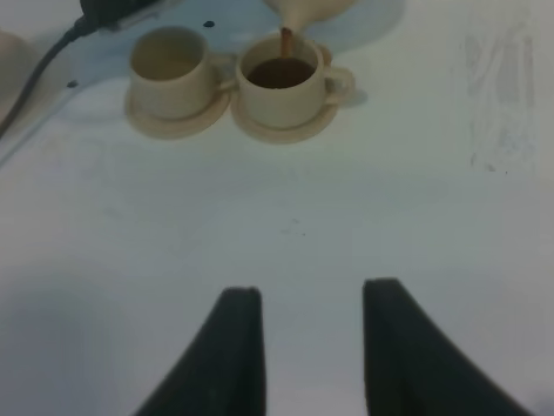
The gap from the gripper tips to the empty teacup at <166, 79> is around 13.0 in.
